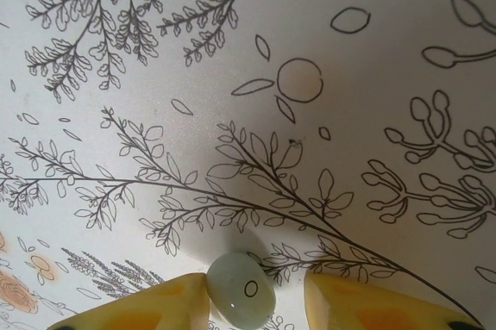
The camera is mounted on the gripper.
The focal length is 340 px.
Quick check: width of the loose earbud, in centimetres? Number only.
2.2
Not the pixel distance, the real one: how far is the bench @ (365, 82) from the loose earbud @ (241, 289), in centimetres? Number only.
6.0
